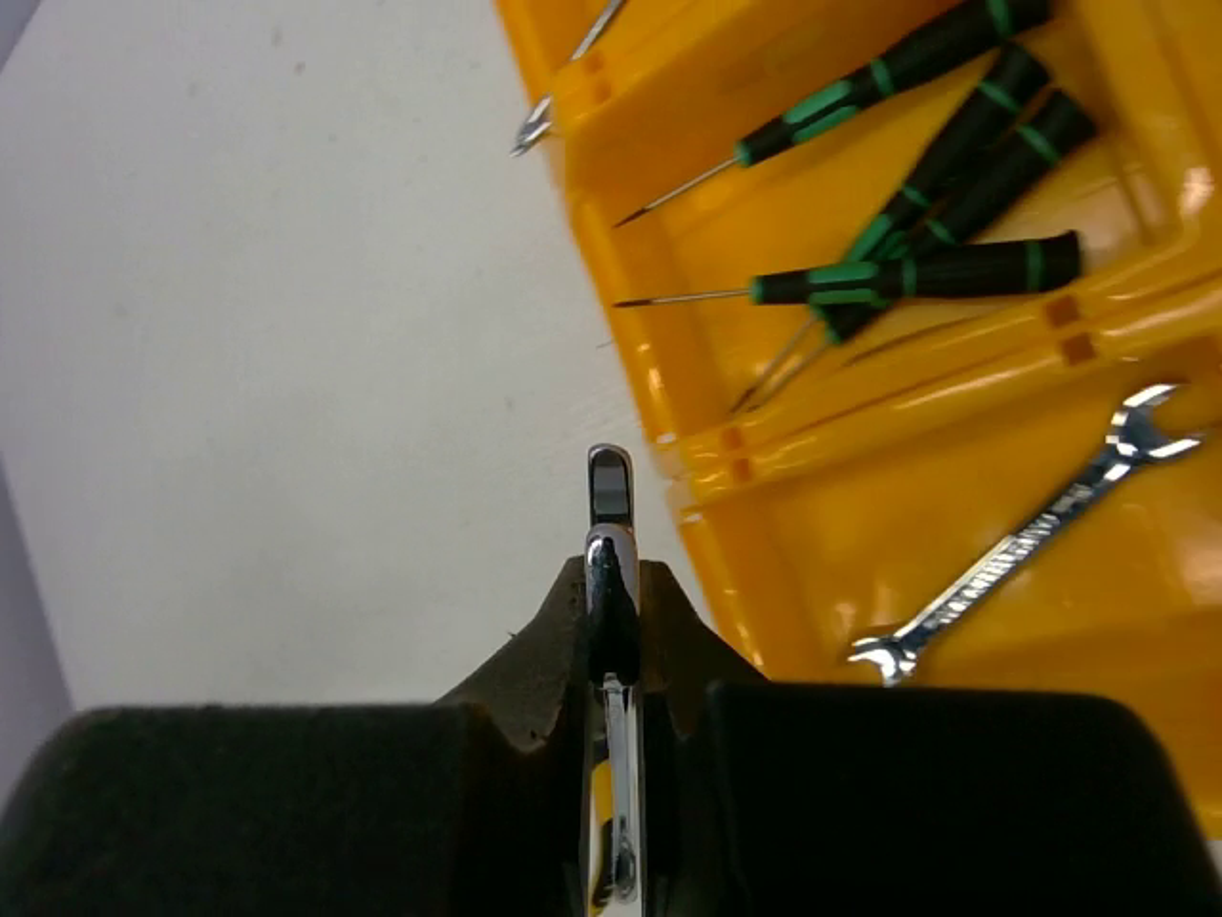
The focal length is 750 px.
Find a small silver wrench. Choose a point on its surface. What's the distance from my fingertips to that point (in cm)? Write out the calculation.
Where the fingertips would meet: at (610, 581), depth ≈ 14.9 cm
Small silver wrench: at (1032, 545), depth ≈ 24.0 cm
Forward = object depth - fingertip depth = 24.0 - 14.9 = 9.1 cm
Right of the fingertips ≈ 13.5 cm
Down from the fingertips ≈ 0.3 cm
Total distance = sqrt(forward^2 + right^2 + down^2) = sqrt(9.1^2 + 13.5^2 + 0.3^2) = 16.3 cm
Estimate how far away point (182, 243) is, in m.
0.50
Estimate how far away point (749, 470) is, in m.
0.21
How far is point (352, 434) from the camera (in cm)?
42.8
